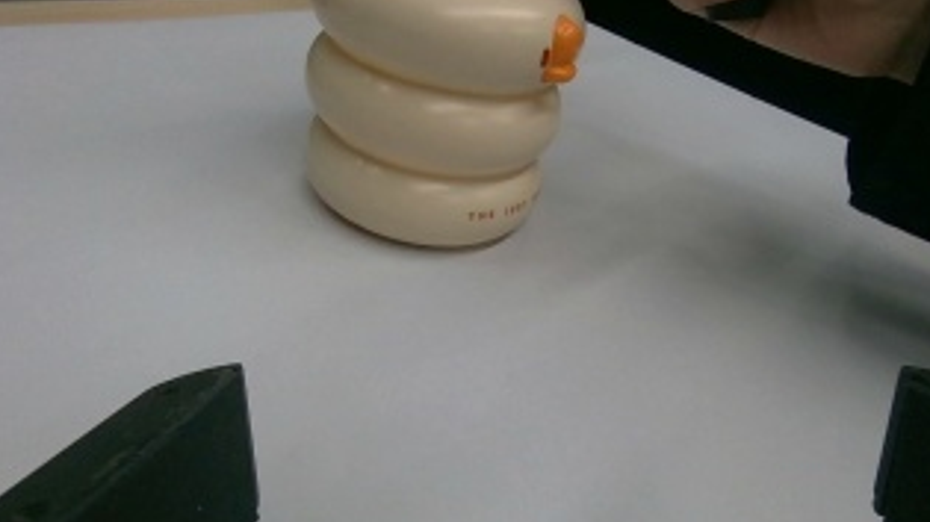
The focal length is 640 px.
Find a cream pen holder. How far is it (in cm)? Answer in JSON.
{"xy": [441, 66], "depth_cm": 21.2}
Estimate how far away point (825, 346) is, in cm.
28.6
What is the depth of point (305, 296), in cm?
22.8
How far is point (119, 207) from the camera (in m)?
0.240
